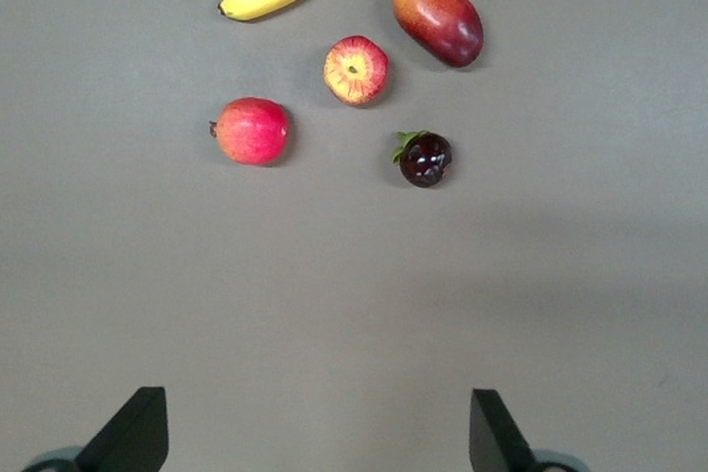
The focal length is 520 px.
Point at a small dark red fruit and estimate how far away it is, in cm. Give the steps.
Position in the image: (424, 154)
Edge pixels: (395, 153), (449, 164)
Span in the image = sqrt((449 - 395)^2 + (164 - 153)^2) = 55 px
True span ≈ 6.2 cm
Distance = focal length * true span / span in the image = 520 * 6.2 / 55 = 58.6 cm
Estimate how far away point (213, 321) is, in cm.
66.3
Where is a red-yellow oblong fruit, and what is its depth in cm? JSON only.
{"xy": [431, 9], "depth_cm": 53.2}
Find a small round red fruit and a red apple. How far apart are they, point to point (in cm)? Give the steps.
Small round red fruit: at (250, 129), depth ≈ 55.4 cm
Red apple: at (356, 63), depth ≈ 53.8 cm
Difference across the image ≈ 13.2 cm
Depth difference = 55.4 - 53.8 = 1.6 cm
Straight-line distance = sqrt(difference across the image^2 + depth difference^2) = sqrt(13.2^2 + 1.6^2) = 13.3 cm
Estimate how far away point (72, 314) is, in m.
0.676
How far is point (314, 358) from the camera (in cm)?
66.1
